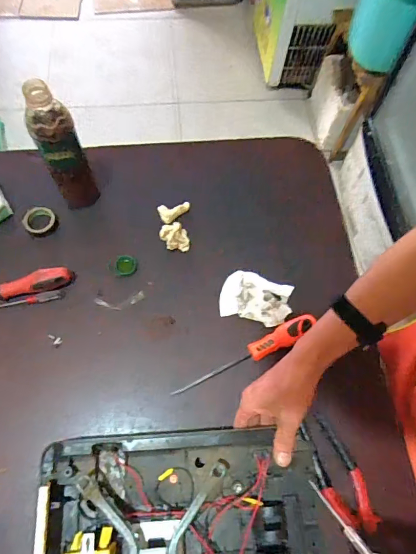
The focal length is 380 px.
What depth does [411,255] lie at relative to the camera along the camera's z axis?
397 mm

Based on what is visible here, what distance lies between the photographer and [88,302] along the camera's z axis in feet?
1.892

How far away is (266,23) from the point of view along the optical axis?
1605mm

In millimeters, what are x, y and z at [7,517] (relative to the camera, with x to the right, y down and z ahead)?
(-245, 294, 469)

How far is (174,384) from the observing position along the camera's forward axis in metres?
0.538

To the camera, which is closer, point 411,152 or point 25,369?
point 25,369

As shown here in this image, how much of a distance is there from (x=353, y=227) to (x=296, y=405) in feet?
3.850

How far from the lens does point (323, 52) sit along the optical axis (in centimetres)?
161.8

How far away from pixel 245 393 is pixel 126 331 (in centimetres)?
19.6

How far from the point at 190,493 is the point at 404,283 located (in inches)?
13.52

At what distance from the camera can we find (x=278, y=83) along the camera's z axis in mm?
1741

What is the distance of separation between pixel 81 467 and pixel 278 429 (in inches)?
9.36

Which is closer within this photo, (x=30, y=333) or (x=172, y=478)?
(x=172, y=478)

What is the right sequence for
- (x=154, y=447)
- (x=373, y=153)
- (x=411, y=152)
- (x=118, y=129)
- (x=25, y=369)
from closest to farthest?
(x=154, y=447) < (x=25, y=369) < (x=411, y=152) < (x=373, y=153) < (x=118, y=129)

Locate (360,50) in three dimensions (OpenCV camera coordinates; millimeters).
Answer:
(526, -783, 1327)

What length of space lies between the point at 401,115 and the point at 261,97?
2.217 ft

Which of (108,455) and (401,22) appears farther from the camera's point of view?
(401,22)

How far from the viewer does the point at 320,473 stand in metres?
0.482

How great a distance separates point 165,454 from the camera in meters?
0.465

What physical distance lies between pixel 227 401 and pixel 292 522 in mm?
184

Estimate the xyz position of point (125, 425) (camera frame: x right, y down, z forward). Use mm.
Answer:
(-111, 200, 516)

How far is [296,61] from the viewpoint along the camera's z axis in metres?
1.635

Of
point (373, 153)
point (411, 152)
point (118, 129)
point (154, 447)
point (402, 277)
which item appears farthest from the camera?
point (118, 129)
